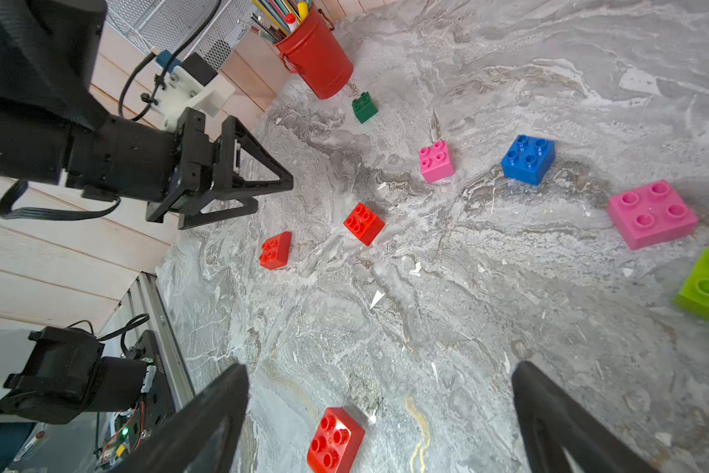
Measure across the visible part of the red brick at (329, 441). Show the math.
Actual span ≈ 3.8 cm
Edges: (315, 435), (357, 452)
Apparent span = √((357 − 315)² + (452 − 435)²) = 45 px
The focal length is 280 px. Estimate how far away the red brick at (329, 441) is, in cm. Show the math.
Distance from the camera = focal length × actual span ÷ apparent span = 280 × 3.8 ÷ 45 = 23.6 cm
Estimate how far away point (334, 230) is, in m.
0.37
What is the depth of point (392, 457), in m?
0.21
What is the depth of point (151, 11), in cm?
48.4
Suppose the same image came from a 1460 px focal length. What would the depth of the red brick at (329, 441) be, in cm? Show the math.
Distance from the camera = focal length × actual span ÷ apparent span = 1460 × 3.8 ÷ 45 = 123.3 cm
